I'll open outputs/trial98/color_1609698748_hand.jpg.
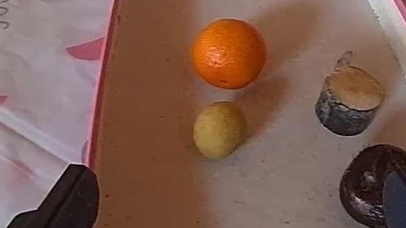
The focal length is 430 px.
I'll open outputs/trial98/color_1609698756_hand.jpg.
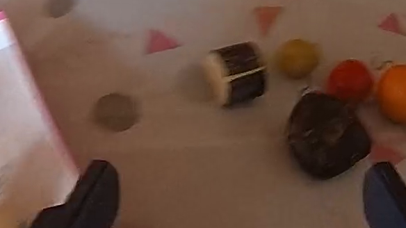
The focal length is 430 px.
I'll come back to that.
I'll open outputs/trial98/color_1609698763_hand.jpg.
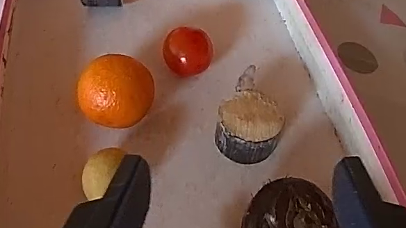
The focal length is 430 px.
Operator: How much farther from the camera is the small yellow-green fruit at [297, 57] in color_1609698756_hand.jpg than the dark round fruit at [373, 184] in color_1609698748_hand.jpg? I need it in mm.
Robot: 94
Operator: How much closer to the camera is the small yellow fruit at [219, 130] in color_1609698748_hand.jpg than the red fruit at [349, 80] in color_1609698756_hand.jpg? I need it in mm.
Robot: 65
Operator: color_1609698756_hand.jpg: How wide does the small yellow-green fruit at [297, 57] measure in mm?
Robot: 30
